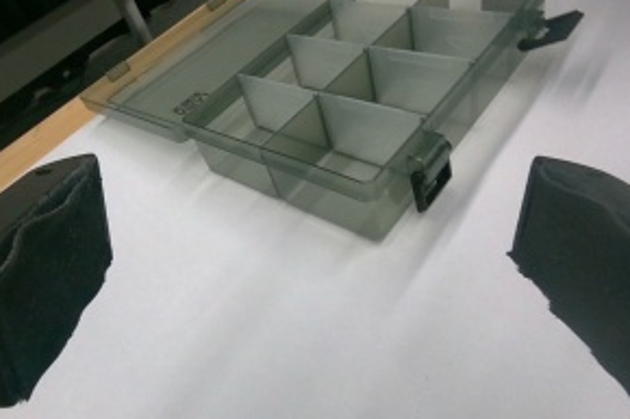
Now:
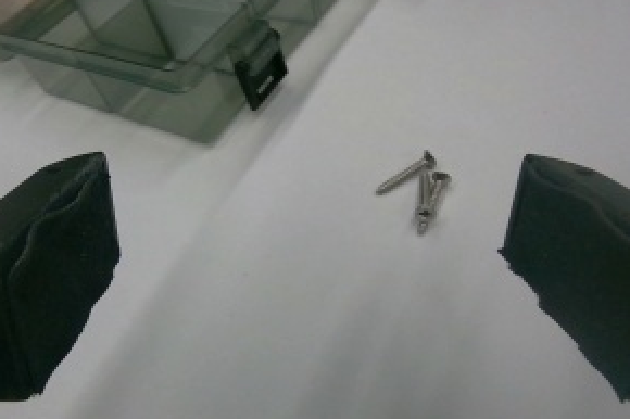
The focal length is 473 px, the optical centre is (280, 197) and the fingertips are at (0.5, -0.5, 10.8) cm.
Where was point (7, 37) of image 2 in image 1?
[191, 126]
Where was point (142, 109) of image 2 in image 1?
[306, 198]
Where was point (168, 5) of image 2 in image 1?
[338, 107]
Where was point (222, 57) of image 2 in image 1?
[401, 167]
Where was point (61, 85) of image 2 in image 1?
[226, 164]
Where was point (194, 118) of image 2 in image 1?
[359, 213]
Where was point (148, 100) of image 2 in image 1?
[310, 190]
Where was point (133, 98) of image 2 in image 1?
[297, 187]
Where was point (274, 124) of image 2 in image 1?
[440, 227]
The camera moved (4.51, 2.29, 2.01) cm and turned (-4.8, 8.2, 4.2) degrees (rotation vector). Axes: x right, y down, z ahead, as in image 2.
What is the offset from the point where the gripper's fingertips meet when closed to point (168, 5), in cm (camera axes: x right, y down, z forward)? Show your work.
Match in image 1: (338, 107)
Lens distortion: small
Corrected for the turn = (338, 107) rotated by (4.8, -8.2, -4.2) degrees = (262, 64)
Disparity in x = 262 - 168 = 94 px
Pixels from centre = 262 - 280 = -18 px
Depth = (focal length × move right - pixels from centre × move ahead) / disparity = (473 × 4.51 - (-18) × 2.01) / 94 = (2133.23 - (-36.18)) / 94 = 2169.41 / 94 = 23.1 cm
Right of the camera = (x - centre x) × depth / focal length = (168 - 280) × 23.1 / 473 = -5.5 cm
Down from the camera = (y - centre y) × depth / focal length = (5 - 197) × 23.1 / 473 = -9.4 cm
Offset = (right, down, depth) - fingertips = (-5.5, -9.4, 23.1) - (0.5, -0.5, 10.8) = (-6.0, -8.9, 12.3) cm
If I closed now, would that point be between the fingertips? no
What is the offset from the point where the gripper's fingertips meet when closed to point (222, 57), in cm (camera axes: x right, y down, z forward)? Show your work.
Match in image 1: (401, 167)
Lens distortion: small
Corrected for the turn = (401, 167) rotated by (4.8, -8.2, -4.2) degrees = (328, 122)
Disparity in x = 328 - 222 = 106 px
Pixels from centre = 328 - 280 = 48 px
Depth = (focal length × move right - pixels from centre × move ahead) / disparity = (473 × 4.51 - 48 × 2.01) / 106 = (2133.23 - 96.48) / 106 = 2036.75 / 106 = 19.2 cm
Right of the camera = (x - centre x) × depth / focal length = (222 - 280) × 19.2 / 473 = -2.4 cm
Down from the camera = (y - centre y) × depth / focal length = (57 - 197) × 19.2 / 473 = -5.7 cm
Offset = (right, down, depth) - fingertips = (-2.4, -5.7, 19.2) - (0.5, -0.5, 10.8) = (-2.9, -5.2, 8.4) cm
If I closed now, would that point be between the fingertips? no
